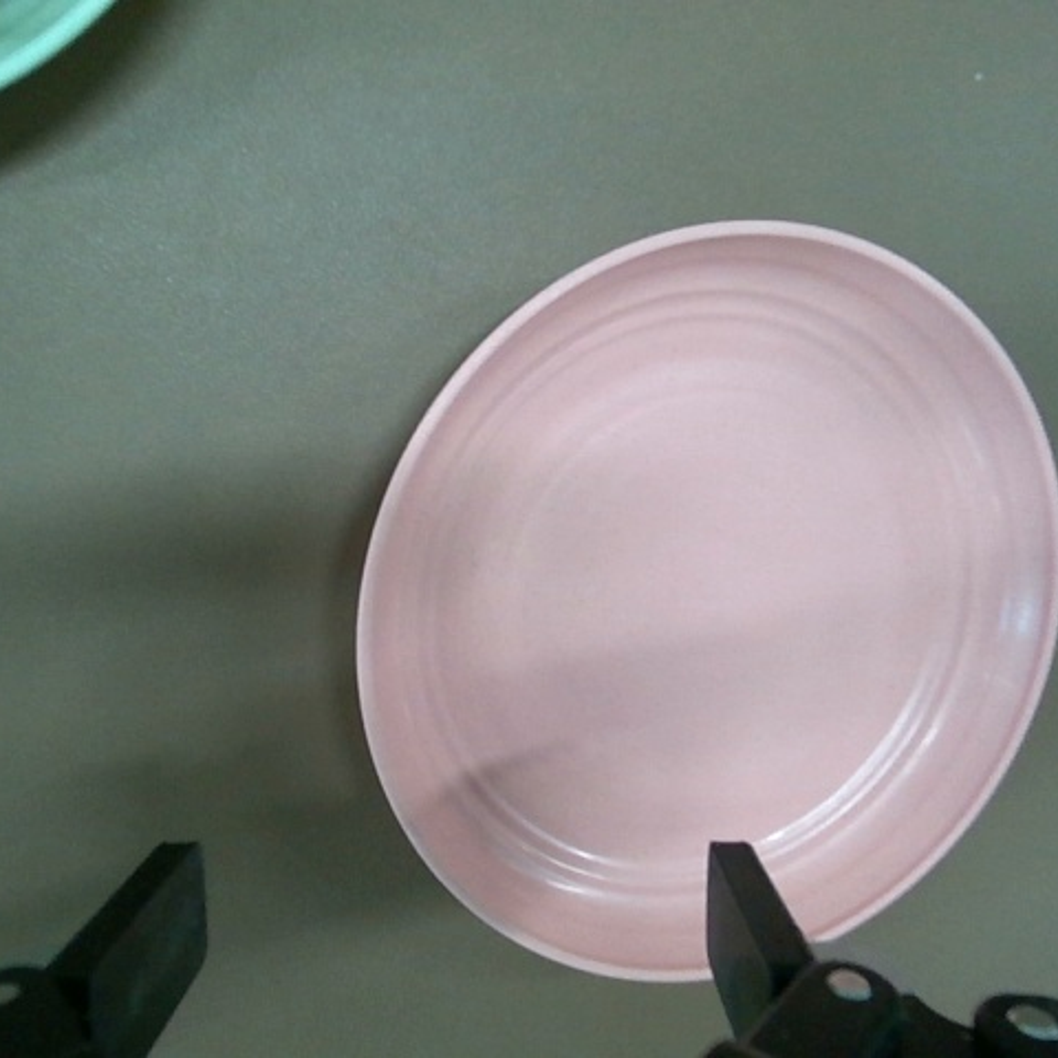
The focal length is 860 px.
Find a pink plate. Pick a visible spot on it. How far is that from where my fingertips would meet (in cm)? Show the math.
Where the fingertips would meet: at (458, 861), depth ≈ 16.4 cm
Pink plate: at (726, 574), depth ≈ 23.9 cm
Forward = object depth - fingertip depth = 23.9 - 16.4 = 7.5 cm
Right of the fingertips ≈ 7.0 cm
Down from the fingertips ≈ -5.2 cm
Distance = sqrt(forward^2 + right^2 + down^2) = sqrt(7.5^2 + 7.0^2 + (-5.2)^2) = 11.5 cm
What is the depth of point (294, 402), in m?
0.203
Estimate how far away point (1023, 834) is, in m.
0.288
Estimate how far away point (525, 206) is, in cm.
21.0
